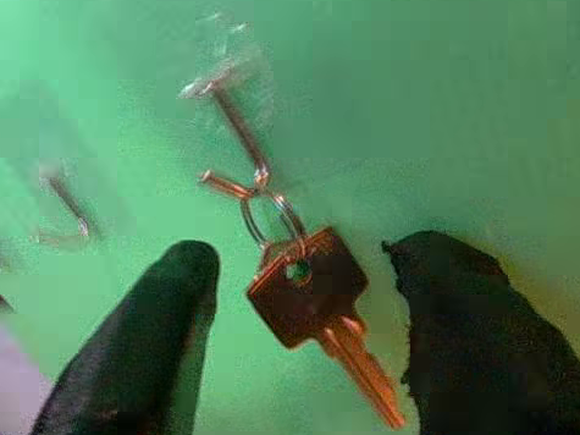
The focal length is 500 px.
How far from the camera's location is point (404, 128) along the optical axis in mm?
83

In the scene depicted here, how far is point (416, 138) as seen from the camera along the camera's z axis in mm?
83

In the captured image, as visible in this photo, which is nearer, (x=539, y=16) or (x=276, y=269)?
(x=539, y=16)

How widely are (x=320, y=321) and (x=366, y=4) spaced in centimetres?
7.1

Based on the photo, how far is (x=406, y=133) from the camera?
3.30 inches

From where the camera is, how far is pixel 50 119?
13.7cm

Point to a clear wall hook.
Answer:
(235, 125)

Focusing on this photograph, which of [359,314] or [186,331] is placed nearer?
[186,331]

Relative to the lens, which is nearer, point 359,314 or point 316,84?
point 316,84

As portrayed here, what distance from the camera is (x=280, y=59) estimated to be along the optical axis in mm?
89

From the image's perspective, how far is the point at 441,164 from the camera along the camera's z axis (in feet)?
0.274

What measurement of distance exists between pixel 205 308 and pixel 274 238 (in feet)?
0.099

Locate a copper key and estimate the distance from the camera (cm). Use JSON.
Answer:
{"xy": [313, 293], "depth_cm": 11.4}

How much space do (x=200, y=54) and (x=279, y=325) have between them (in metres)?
0.063

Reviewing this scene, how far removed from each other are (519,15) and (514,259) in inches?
1.62

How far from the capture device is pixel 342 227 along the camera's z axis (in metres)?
0.104

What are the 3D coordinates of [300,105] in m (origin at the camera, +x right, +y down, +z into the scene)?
(0.002, -0.021, 0.092)

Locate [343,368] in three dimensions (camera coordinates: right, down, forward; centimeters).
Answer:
(1.3, 3.6, 11.9)

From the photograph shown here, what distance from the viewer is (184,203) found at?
0.407 ft
